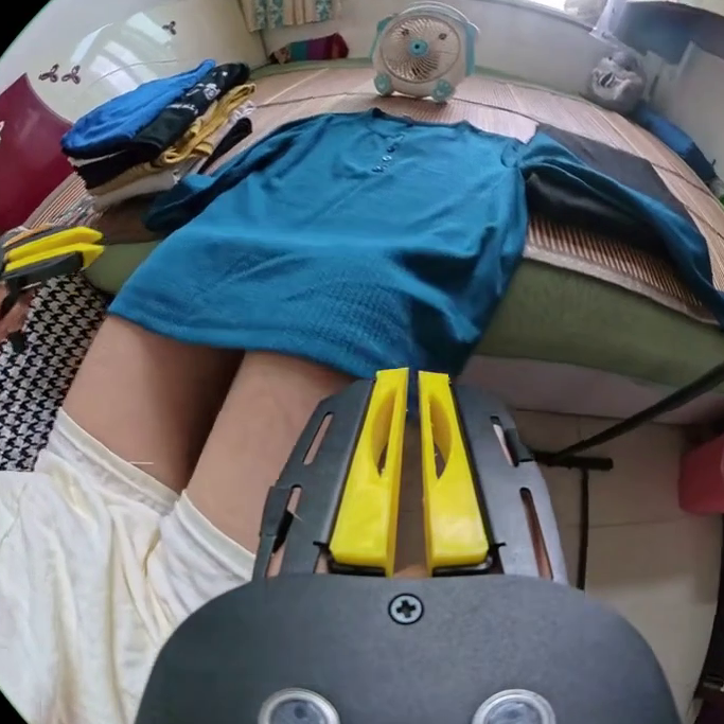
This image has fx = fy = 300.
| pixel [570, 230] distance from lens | 12.7 in |
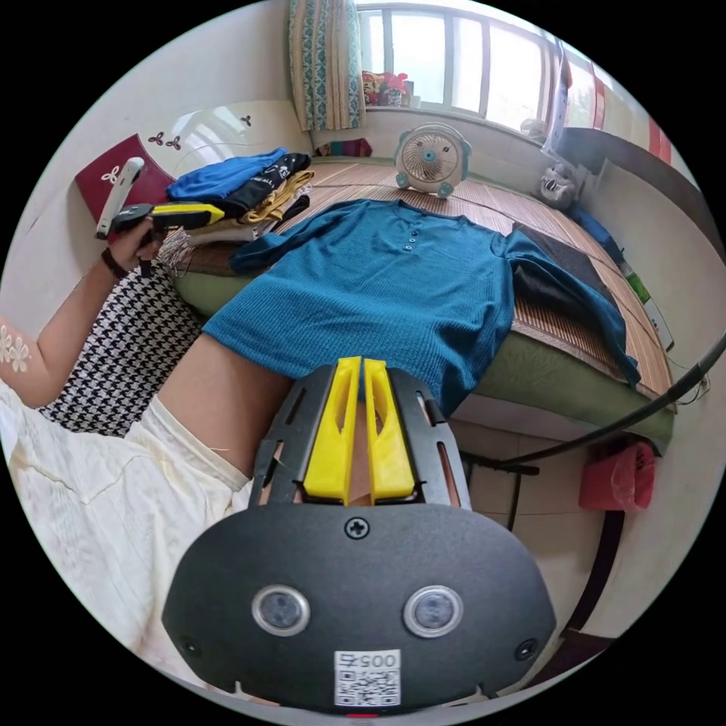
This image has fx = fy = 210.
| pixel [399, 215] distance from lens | 19.6 in |
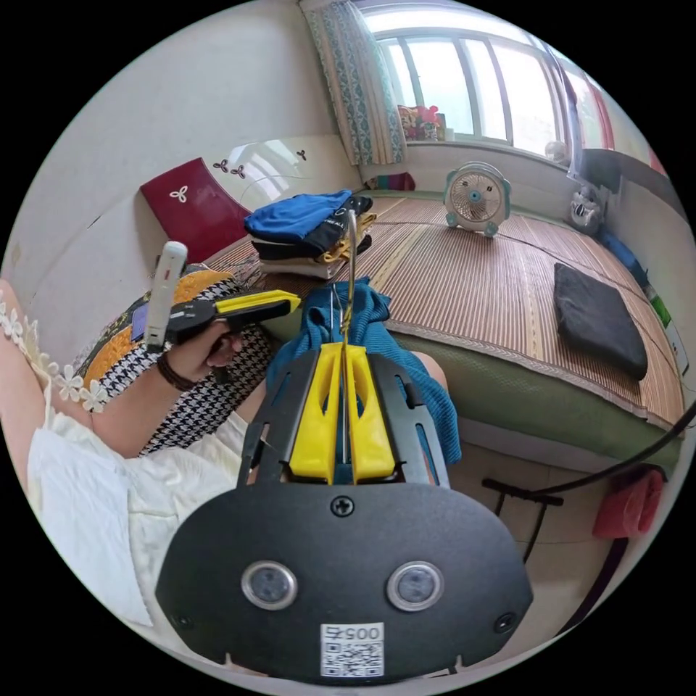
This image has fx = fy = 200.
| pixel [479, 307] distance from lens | 15.8 in |
